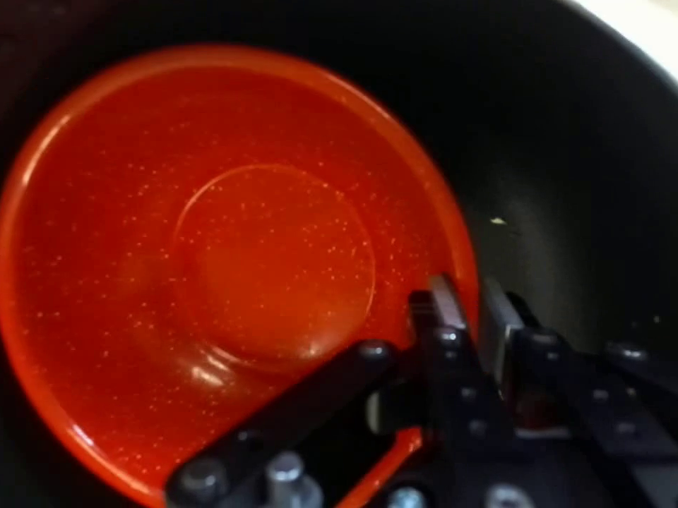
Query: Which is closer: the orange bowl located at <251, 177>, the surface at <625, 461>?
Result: the surface at <625, 461>
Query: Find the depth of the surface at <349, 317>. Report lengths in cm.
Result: 20.0 cm
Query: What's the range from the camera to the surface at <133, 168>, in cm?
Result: 17.5 cm
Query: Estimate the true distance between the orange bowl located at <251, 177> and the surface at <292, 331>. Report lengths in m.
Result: 0.061 m
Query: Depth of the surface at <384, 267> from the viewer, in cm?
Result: 19.0 cm
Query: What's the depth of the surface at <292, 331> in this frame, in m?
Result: 0.203 m
